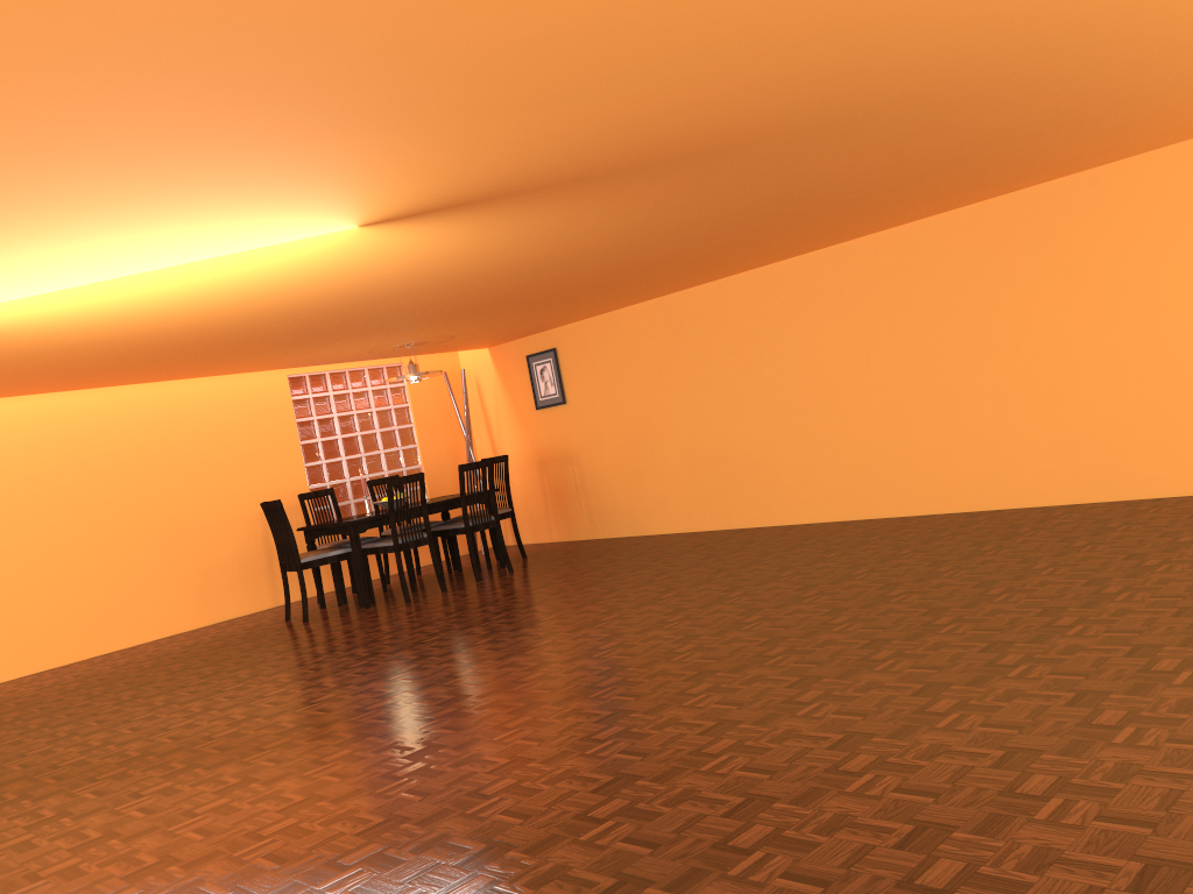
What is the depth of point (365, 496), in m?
6.99
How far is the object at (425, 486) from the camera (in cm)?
745.2
